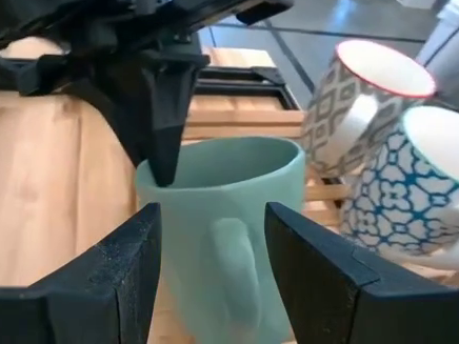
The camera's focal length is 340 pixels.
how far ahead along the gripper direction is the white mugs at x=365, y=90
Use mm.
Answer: 162
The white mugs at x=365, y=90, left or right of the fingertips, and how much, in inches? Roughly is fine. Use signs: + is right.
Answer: +5
